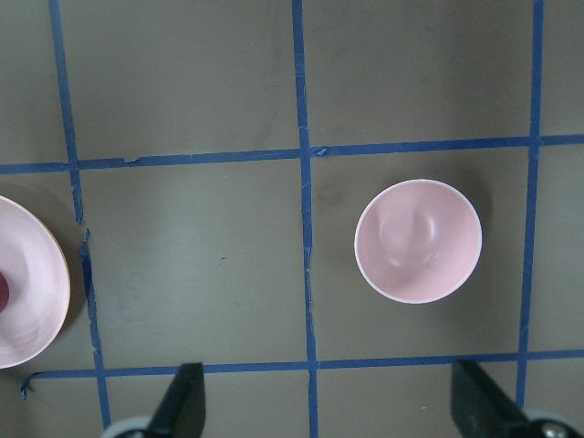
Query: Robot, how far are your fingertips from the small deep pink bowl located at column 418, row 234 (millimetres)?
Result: 314
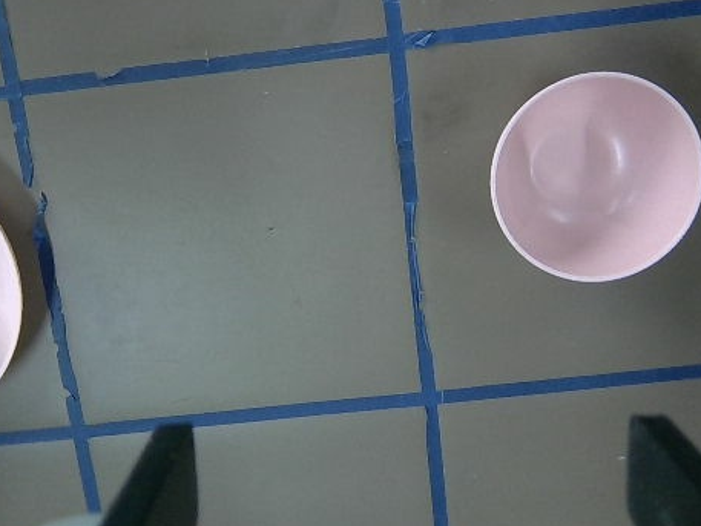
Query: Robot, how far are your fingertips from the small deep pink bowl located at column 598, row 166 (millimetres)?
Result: 327
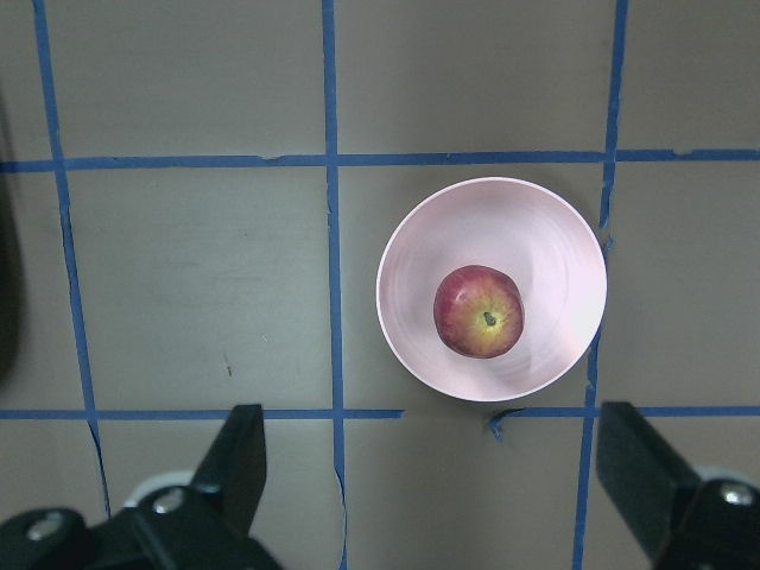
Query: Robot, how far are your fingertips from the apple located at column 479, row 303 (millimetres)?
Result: 276
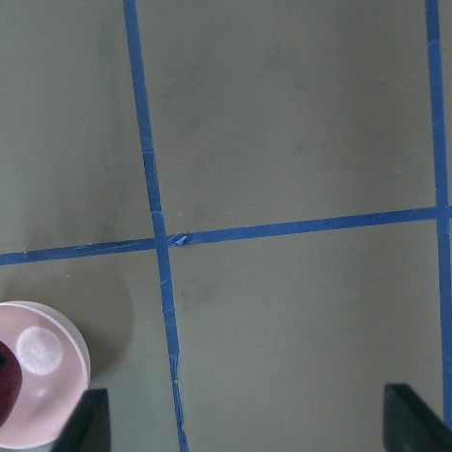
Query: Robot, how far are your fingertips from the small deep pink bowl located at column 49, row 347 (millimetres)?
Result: 287
